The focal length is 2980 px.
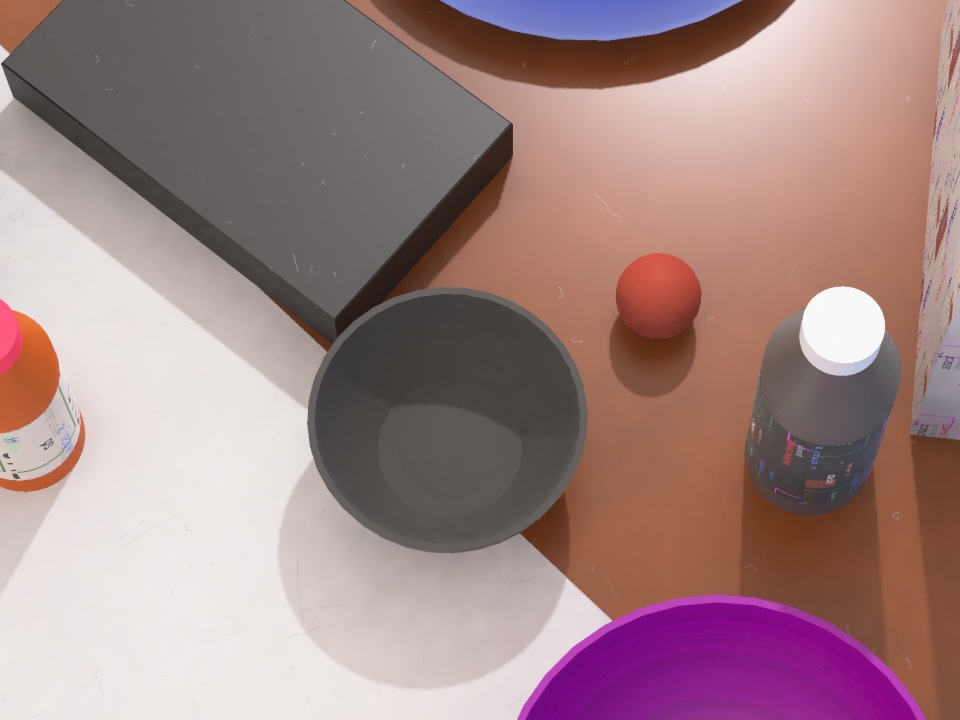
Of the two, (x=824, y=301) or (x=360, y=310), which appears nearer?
(x=824, y=301)

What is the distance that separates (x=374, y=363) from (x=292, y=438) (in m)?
0.047

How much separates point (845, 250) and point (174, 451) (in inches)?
11.54

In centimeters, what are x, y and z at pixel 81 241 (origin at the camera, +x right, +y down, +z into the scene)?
(-16.9, -5.0, 125.9)

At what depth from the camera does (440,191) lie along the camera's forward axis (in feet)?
4.027

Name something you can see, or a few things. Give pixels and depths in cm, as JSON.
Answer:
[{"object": "box", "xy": [270, 135], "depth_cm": 123.8}, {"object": "bottle", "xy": [822, 403], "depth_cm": 110.6}]

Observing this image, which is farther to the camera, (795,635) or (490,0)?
(490,0)

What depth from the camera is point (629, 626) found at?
1140 millimetres

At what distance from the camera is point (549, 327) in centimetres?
119.5

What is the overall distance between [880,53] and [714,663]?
0.290 metres

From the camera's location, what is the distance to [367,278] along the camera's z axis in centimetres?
121.4

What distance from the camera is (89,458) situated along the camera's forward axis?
4.017ft

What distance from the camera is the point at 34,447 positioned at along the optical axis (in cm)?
117.6

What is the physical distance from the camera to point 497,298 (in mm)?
1200

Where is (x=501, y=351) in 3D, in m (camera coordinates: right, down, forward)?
(0.009, -0.003, 1.219)

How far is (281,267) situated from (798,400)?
23.2cm

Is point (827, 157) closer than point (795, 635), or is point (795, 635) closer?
point (795, 635)

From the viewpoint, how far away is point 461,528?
3.936 ft
